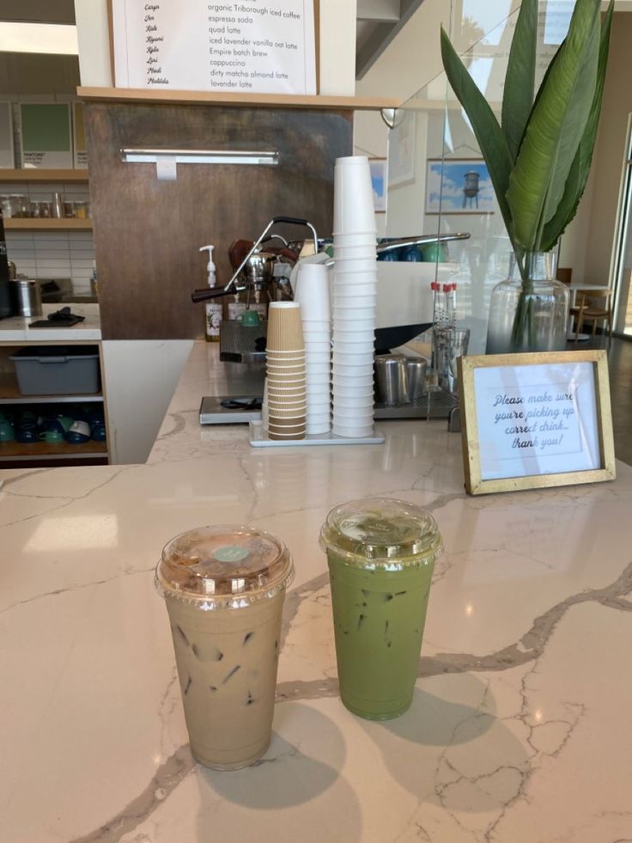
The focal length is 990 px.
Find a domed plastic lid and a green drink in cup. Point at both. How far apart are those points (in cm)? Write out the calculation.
Domed plastic lid: at (223, 566), depth ≈ 77.0 cm
Green drink in cup: at (379, 599), depth ≈ 81.5 cm
Gap across the image ≈ 12.9 cm
Depth gap = 81.5 - 77.0 = 4.5 cm
Total distance = √(gap across the image² + depth gap²) = √(12.9² + 4.5²) = 13.7 cm
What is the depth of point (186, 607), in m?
0.758
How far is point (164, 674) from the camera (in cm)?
89.3
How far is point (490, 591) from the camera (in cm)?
102.6
